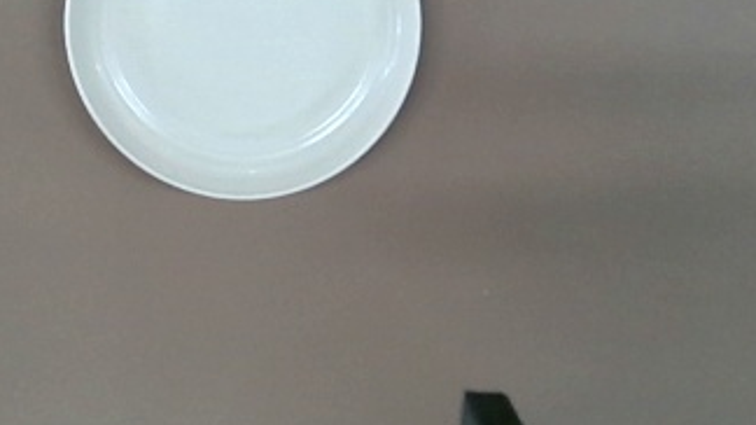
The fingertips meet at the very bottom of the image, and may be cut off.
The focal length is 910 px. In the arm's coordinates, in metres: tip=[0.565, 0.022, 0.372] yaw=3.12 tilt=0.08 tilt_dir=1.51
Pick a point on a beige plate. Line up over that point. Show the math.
Beige plate: at (246, 22)
Spot straight below the gripper: (239, 62)
Offset right in the image ≈ 0.005 m
Offset up in the image ≈ 0.023 m
Image right, in the arm's axes = (cos(yaw), sin(yaw)) = (cos(3.12), sin(3.12)) = (-1.000, 0.022)
Image up, in the arm's axes = (-sin(yaw), cos(yaw)) = (-0.022, -1.000)
Move = offset right · image right + offset up · image up = 0.005 · (-1.000, 0.022) + 0.023 · (-0.022, -1.000) = (-0.006, -0.023) m
Goal = tip + move = (0.565, 0.022) + (-0.006, -0.023) = (0.559, -0.001) m
Length of the move = √((-0.006)² + (-0.023)²) = 0.024 m
Lined up already (within 0.02 m)? 0.024 ≥ 0.02, so no
